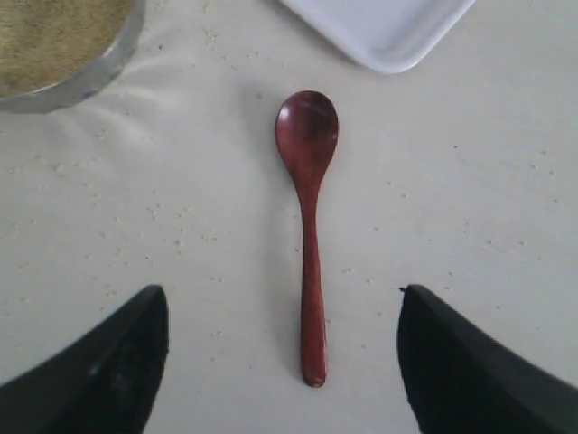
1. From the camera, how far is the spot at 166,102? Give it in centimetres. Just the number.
30.4
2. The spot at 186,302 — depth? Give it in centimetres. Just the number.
27.3
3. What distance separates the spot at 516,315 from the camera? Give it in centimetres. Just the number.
28.3
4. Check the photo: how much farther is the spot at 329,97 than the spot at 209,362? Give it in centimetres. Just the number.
4.5
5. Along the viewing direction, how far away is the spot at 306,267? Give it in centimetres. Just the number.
27.8
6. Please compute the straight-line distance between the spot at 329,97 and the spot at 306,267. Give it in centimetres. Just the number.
11.9
